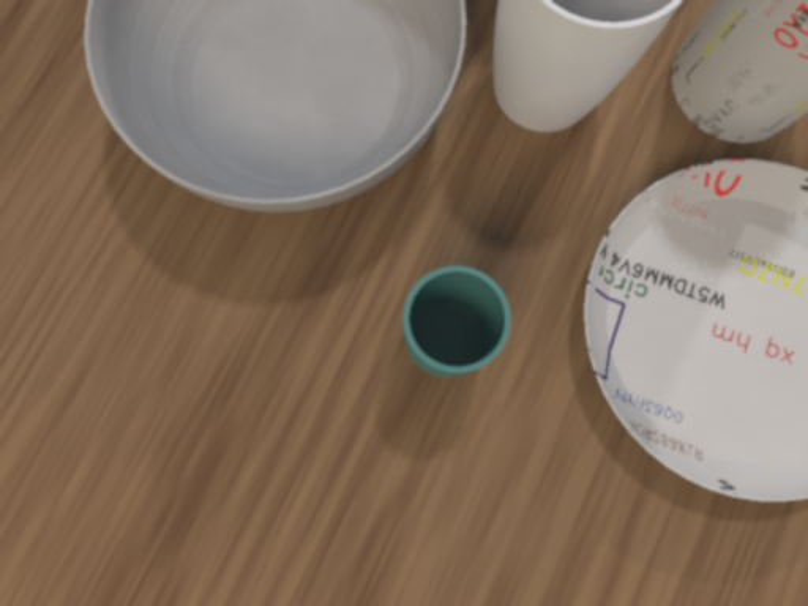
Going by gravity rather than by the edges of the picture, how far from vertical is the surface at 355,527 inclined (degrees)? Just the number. 90
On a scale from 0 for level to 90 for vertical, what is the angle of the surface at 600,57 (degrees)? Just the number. 89
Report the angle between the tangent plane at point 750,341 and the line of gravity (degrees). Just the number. 90
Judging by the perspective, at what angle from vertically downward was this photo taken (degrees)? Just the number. 9
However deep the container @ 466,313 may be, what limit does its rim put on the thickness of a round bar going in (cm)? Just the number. 3.6
